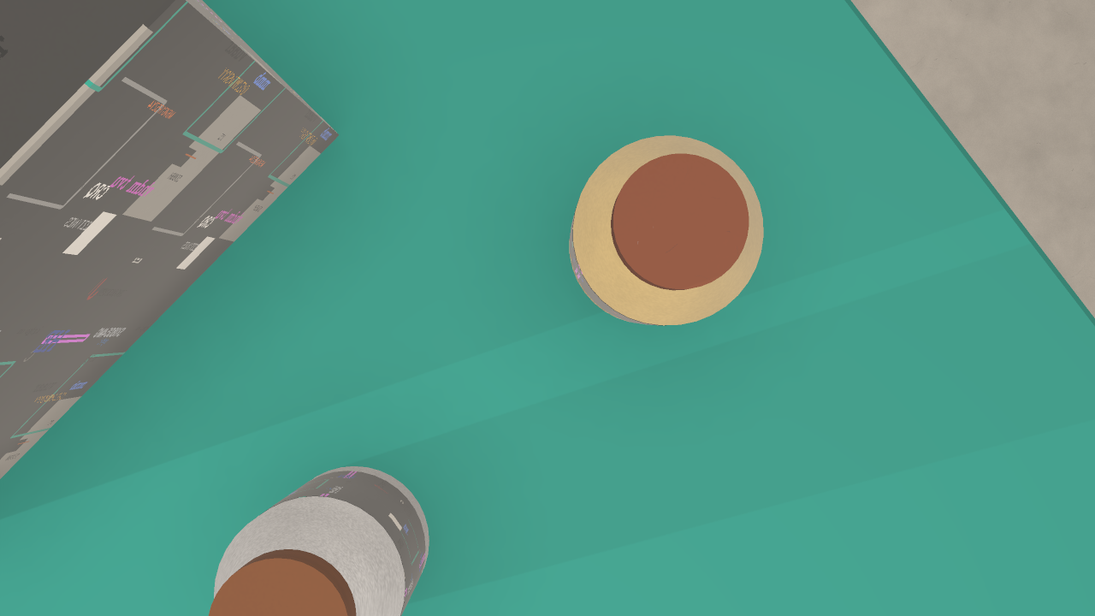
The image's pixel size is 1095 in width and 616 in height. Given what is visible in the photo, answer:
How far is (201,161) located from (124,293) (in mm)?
60

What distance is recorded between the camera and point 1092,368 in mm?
464

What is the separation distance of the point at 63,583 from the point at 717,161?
23.4 cm

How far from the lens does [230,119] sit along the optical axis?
35.1 centimetres

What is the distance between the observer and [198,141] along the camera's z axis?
0.344 meters

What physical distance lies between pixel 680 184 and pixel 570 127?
0.122m

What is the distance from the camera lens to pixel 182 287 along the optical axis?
17.92 inches

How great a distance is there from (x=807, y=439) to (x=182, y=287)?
7.39 inches

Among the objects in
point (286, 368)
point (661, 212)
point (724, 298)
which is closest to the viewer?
point (661, 212)

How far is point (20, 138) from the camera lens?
26.2 cm

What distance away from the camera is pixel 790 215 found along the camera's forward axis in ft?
1.523

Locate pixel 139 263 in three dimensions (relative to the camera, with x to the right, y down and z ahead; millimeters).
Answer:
(-101, -11, 389)

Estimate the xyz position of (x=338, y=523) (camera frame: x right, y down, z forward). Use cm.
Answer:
(-4.9, 5.0, 36.6)

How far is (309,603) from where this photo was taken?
33.2cm

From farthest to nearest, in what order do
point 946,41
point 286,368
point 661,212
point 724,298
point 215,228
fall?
point 946,41
point 286,368
point 215,228
point 724,298
point 661,212

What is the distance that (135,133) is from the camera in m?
0.303

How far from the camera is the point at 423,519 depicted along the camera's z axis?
0.456m

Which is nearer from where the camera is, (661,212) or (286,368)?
(661,212)

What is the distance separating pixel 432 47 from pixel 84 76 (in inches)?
8.29

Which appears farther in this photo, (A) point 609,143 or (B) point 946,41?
(B) point 946,41

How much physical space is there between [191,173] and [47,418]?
12.4 cm

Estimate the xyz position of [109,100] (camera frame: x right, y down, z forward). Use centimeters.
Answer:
(-7.7, -3.6, 27.6)

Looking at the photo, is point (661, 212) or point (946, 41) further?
point (946, 41)
